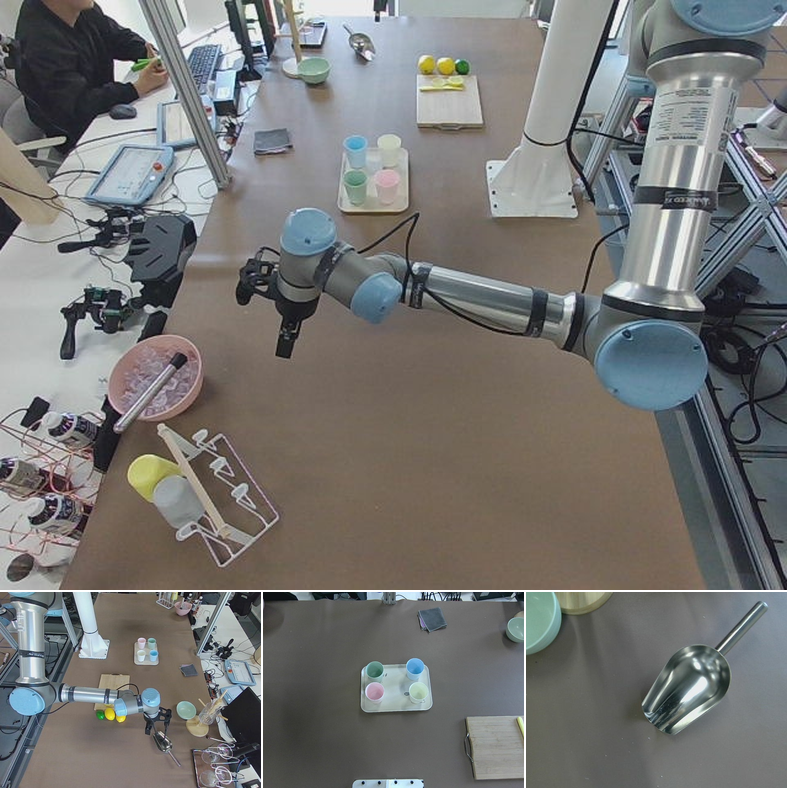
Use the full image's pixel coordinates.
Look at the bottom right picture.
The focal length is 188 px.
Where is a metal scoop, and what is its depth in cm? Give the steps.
Pixel: (689, 690)
Opposite edges: (687, 646), (730, 681)
Apparent span = sqrt((730 - 687)^2 + (681 - 646)^2) = 55 px
Actual span ≈ 8.2 cm
Depth = focal length * actual span / apparent span = 188 * 8.2 / 55 = 28.0 cm
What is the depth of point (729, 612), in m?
0.325
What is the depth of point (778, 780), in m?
0.295
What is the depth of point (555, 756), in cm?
30.9
